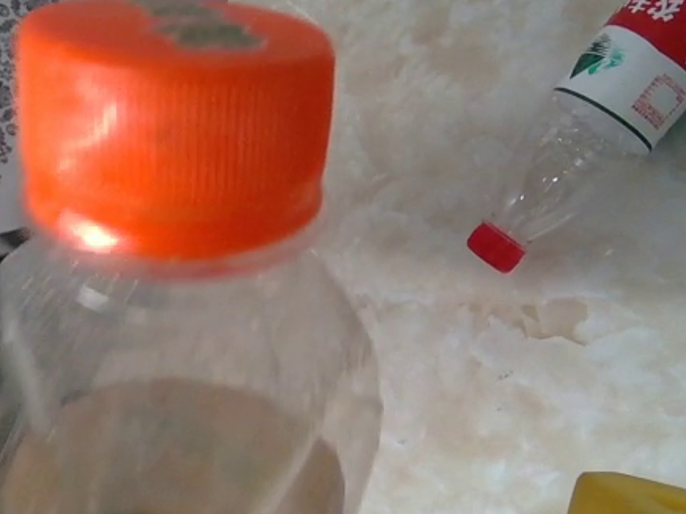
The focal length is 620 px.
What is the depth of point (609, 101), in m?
0.317
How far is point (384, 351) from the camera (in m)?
0.450
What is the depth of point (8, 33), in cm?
69.9
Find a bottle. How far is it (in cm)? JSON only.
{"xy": [658, 52], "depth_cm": 30.9}
